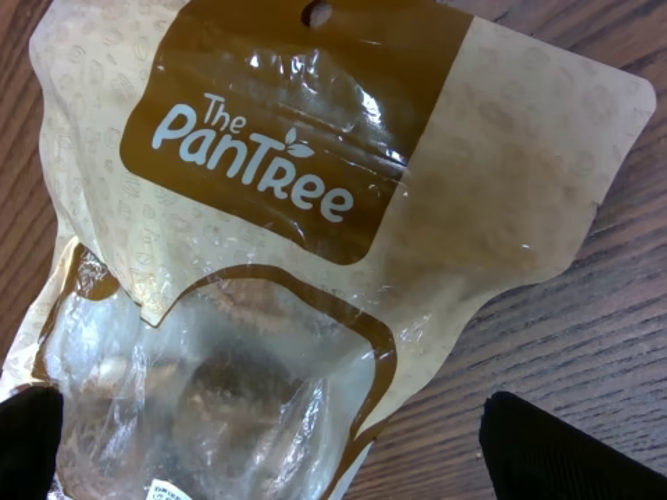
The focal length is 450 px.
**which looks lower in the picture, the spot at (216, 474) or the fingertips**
the spot at (216, 474)

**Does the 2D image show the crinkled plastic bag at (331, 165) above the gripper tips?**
yes

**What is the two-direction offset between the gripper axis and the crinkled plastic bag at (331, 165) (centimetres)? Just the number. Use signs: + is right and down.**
[+1.4, -4.4]

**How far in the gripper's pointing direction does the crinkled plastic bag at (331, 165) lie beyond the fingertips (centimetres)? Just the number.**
3.4

